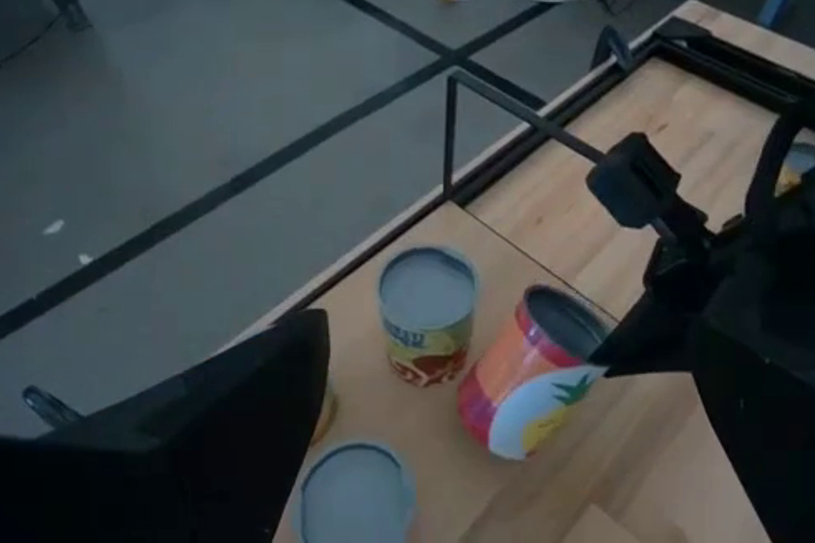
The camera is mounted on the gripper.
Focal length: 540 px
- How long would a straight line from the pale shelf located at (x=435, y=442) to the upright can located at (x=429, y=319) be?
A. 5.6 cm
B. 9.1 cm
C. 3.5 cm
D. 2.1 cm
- B. 9.1 cm
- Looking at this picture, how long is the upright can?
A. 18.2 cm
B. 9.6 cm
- B. 9.6 cm
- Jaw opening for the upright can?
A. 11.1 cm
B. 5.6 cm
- B. 5.6 cm
